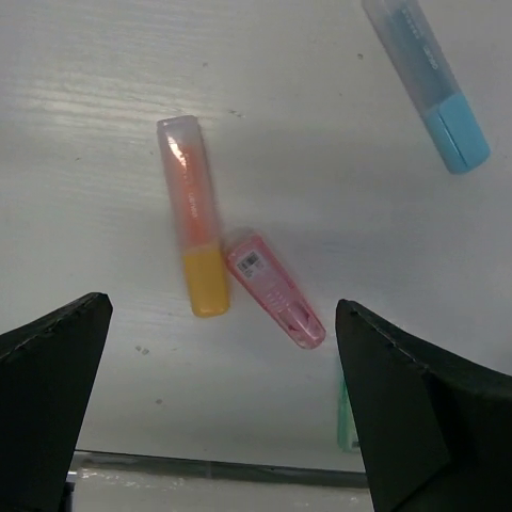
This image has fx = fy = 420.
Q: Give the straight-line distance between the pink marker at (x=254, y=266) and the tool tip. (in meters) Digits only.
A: 0.103
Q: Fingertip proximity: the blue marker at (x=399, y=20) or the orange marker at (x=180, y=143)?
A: orange marker
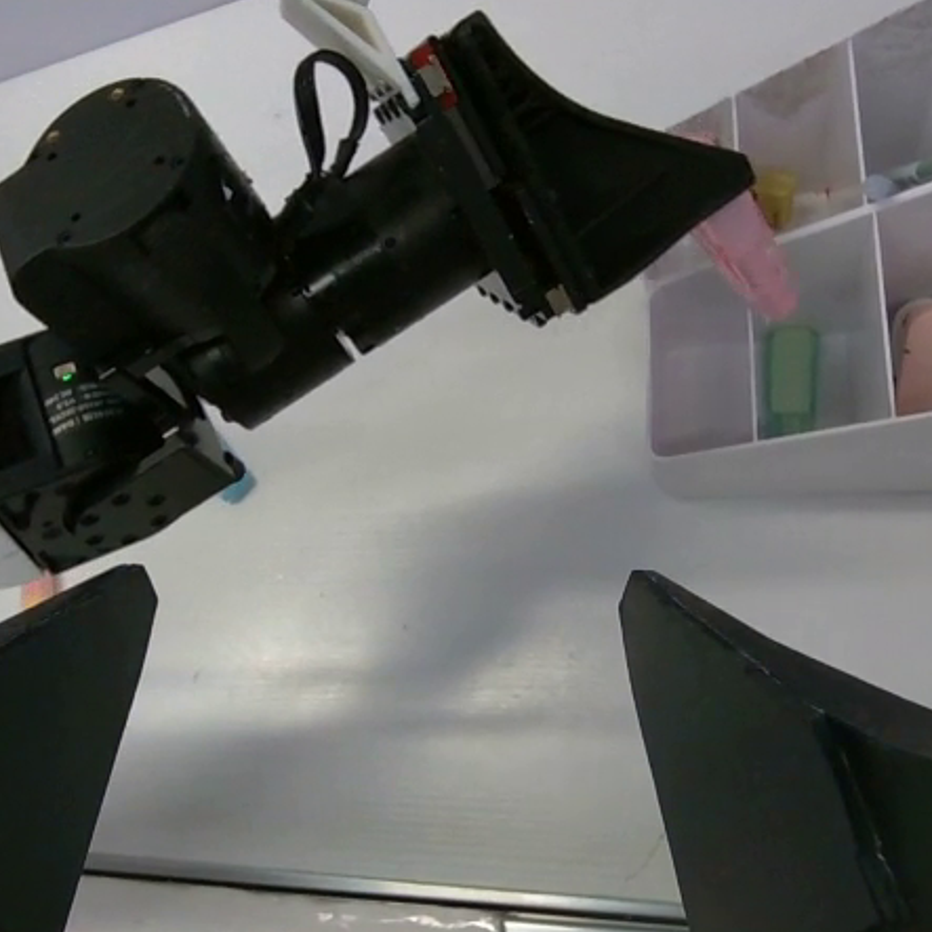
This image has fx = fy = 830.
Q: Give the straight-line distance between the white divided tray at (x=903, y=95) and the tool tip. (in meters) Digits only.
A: 0.400
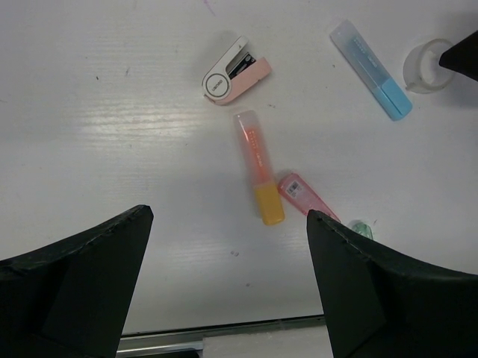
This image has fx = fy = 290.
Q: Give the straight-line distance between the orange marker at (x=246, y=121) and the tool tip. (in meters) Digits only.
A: 0.158
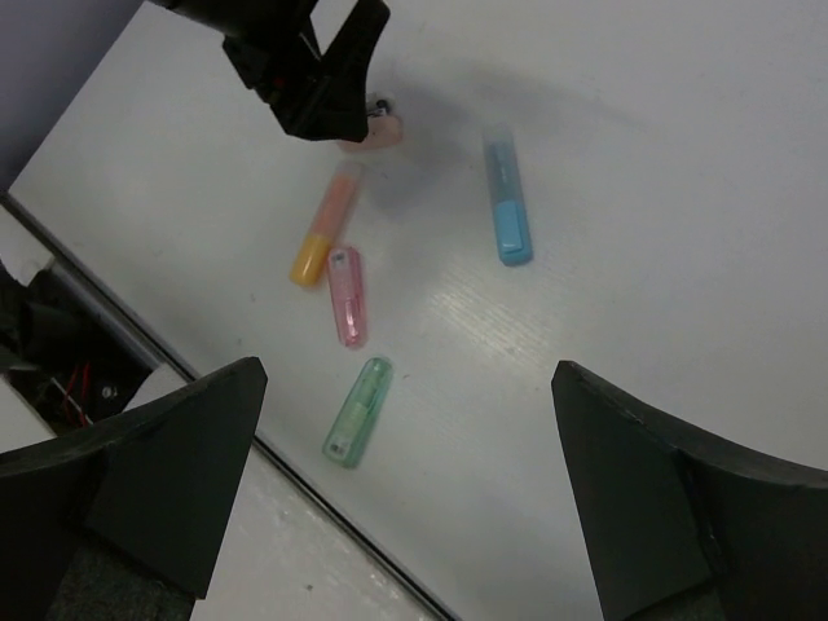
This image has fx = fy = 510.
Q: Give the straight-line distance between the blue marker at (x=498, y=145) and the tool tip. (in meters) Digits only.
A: 0.303
